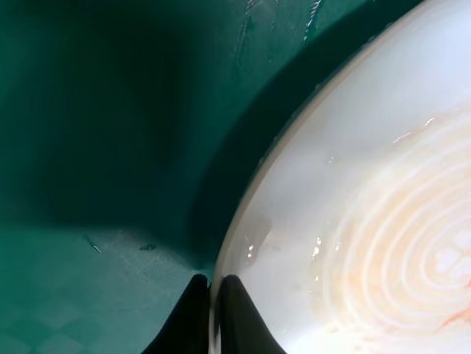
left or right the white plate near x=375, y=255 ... Right.
